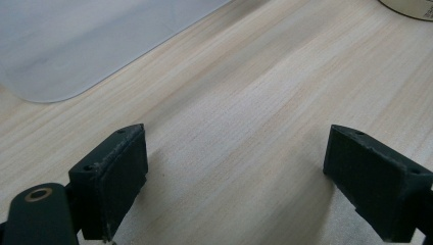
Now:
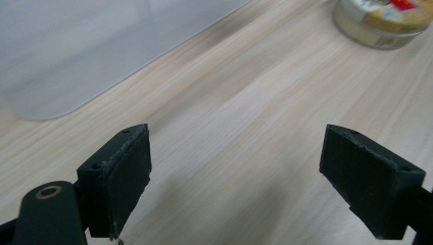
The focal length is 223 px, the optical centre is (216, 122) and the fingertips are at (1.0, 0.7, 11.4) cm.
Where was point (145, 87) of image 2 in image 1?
[161, 66]
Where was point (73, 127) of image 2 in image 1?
[81, 110]
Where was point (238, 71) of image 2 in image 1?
[265, 49]
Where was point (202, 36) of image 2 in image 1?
[224, 11]
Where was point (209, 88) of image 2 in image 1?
[233, 67]
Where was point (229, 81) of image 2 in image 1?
[255, 59]
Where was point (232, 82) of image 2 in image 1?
[259, 60]
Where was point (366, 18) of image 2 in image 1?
out of view
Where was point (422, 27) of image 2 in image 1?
out of view
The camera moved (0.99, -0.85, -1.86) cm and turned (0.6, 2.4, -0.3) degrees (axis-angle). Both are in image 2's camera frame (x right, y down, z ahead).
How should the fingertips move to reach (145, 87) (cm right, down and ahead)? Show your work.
Match in image 1: (161, 66)
Lens distortion: small
With the camera's turn undone = (161, 66) rotated by (-0.6, -2.4, 0.3) degrees = (151, 68)
Disparity in y = 68 - 87 = -19 px
Pixels from centre = 68 - 122 = -54 px
Depth = (focal length · move down - pixels from centre · move ahead) / disparity = (223 · (-0.85) - (-54) · (-1.86)) / (-19) = (-189.55 - 100.44) / (-19) = -289.99 / (-19) = 15.3 cm
Right of the camera = (x - centre x) · depth / focal length = (145 - 216) · 15.3 / 223 = -4.9 cm
Down from the camera = (y - centre y) · depth / focal length = (87 - 122) · 15.3 / 223 = -2.4 cm
From the fingertips = (right, down, depth) - fingertips = (-4.9, -2.4, 15.3) - (1.0, 0.7, 11.4) = (-5.9, -3.1, 3.9) cm
Is that point where the fingertips would close? no
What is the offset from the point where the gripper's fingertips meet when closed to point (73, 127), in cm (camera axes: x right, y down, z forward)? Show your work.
Match in image 1: (81, 110)
Lens distortion: small
With the camera's turn undone = (81, 110) rotated by (-0.6, -2.4, 0.3) degrees = (68, 111)
Disparity in y = 111 - 127 = -16 px
Pixels from centre = 111 - 122 = -11 px
Depth = (focal length · move down - pixels from centre · move ahead) / disparity = (223 · (-0.85) - (-11) · (-1.86)) / (-16) = (-189.55 - 20.46) / (-16) = -210.01 / (-16) = 13.1 cm
Right of the camera = (x - centre x) · depth / focal length = (73 - 216) · 13.1 / 223 = -8.4 cm
Down from the camera = (y - centre y) · depth / focal length = (127 - 122) · 13.1 / 223 = 0.3 cm
From the fingertips = (right, down, depth) - fingertips = (-8.4, 0.3, 13.1) - (1.0, 0.7, 11.4) = (-9.4, -0.4, 1.7) cm
Is that point where the fingertips would close? no
